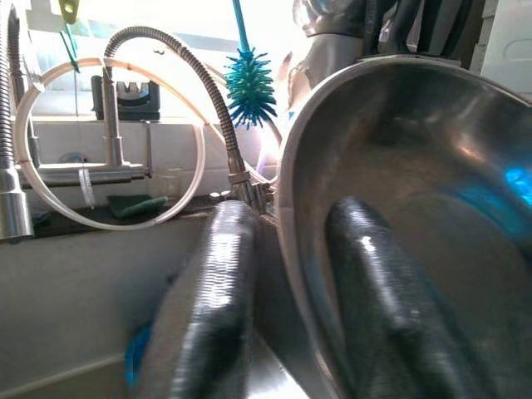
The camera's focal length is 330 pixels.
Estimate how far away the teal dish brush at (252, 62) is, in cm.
38.2
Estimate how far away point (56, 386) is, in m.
0.438
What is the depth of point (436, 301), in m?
0.061
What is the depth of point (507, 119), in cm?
16.9
